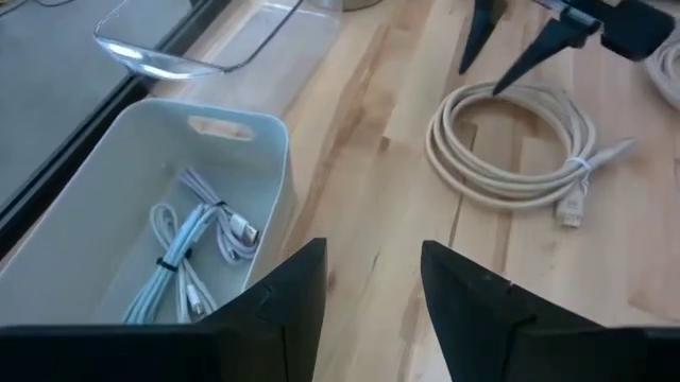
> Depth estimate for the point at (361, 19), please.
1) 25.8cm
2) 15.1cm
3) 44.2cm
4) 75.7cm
3) 44.2cm
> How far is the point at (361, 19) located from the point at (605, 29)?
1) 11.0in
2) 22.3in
1) 11.0in
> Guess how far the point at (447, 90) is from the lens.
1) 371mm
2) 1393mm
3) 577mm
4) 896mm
1) 371mm
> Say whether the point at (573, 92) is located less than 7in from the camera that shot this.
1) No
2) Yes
1) No
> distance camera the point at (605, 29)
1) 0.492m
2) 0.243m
2) 0.243m
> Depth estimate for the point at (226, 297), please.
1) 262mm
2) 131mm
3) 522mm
1) 262mm
